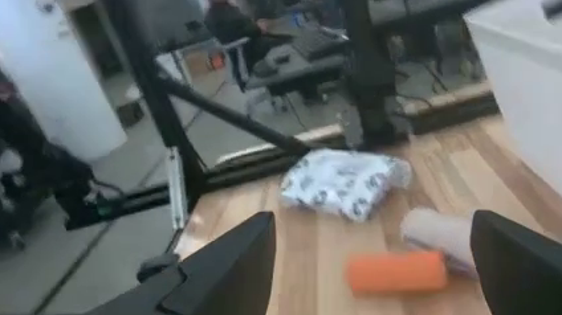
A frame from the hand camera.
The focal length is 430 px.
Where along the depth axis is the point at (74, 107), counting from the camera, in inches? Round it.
162 in, roughly.
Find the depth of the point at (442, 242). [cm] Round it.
I'd say 44 cm.
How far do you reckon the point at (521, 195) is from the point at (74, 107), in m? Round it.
Around 4.22 m.
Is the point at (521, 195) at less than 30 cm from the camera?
nope
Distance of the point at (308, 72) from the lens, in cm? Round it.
It's roughly 128 cm from the lens.
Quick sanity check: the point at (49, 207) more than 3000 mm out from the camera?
yep
